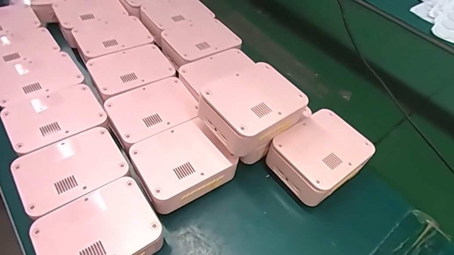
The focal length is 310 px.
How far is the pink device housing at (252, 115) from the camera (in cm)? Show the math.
Endpoints: (212, 130), (287, 79)
Real span ≈ 12.2 cm
Apparent span = sqrt((287 - 212)^2 + (130 - 79)^2) = 91 px
Distance = focal length * real span / apparent span = 310 * 12.2 / 91 = 41.6 cm
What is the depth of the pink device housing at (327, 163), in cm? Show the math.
Endpoints: (283, 183), (347, 123)
Real span ≈ 12.7 cm
Apparent span = sqrt((347 - 283)^2 + (183 - 123)^2) = 88 px
Distance = focal length * real span / apparent span = 310 * 12.7 / 88 = 44.7 cm
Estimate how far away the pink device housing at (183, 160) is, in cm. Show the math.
Endpoints: (151, 201), (238, 157)
Real span ≈ 13.6 cm
Apparent span = sqrt((238 - 151)^2 + (201 - 157)^2) = 97 px
Distance = focal length * real span / apparent span = 310 * 13.6 / 97 = 43.5 cm
